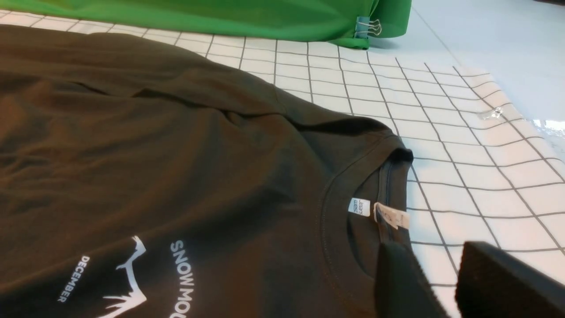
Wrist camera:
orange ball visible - no
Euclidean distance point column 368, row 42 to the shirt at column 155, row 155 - 41.3 cm
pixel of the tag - column 359, row 206
